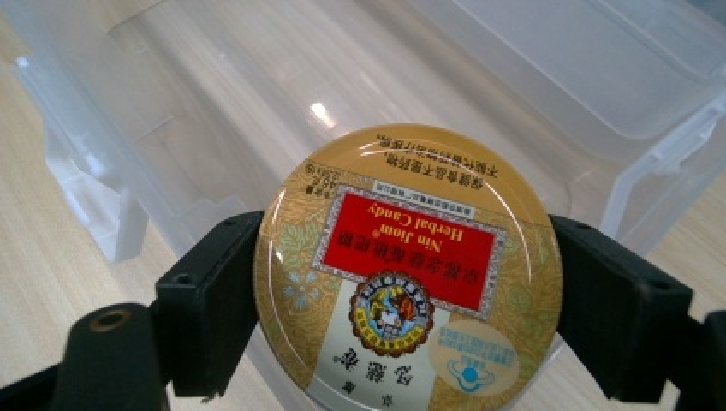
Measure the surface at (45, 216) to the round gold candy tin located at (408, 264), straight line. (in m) roughly 0.241 meters
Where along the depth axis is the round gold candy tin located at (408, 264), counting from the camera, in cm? roughly 7.8 centimeters
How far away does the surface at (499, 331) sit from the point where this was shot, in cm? roughly 7.6 centimeters
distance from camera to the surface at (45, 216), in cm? roughly 21.8 centimeters
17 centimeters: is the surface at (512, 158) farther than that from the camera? yes
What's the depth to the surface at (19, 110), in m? roughly 0.243 meters
